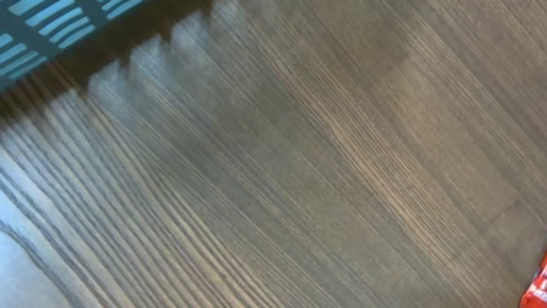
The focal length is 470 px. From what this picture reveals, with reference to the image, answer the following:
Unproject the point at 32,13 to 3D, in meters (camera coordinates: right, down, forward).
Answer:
(-0.116, -0.067, 0.237)

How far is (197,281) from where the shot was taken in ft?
1.208

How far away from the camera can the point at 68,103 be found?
36.2 cm

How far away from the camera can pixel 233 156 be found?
1.237 feet

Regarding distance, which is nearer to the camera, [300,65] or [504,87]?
[300,65]

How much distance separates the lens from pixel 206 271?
370mm

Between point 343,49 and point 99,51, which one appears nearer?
point 99,51

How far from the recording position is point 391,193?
39.5 cm

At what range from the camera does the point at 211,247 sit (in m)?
0.371

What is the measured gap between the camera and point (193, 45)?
0.377 metres

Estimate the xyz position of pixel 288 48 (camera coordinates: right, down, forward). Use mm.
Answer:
(13, -85, 388)

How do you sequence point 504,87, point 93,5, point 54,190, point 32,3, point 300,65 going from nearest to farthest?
point 32,3, point 93,5, point 54,190, point 300,65, point 504,87

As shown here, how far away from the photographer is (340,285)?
384 mm

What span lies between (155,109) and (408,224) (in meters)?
0.229

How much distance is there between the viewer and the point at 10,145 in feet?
1.162

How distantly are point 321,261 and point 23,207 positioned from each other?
231mm

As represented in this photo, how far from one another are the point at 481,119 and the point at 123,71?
11.92 inches

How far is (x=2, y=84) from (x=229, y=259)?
0.198 m

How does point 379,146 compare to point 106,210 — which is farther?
point 379,146

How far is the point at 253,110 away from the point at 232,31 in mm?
65

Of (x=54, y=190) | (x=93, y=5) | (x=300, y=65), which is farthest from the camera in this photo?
(x=300, y=65)

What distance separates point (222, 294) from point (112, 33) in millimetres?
218

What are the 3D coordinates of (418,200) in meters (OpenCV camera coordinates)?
(0.126, 0.040, 0.398)
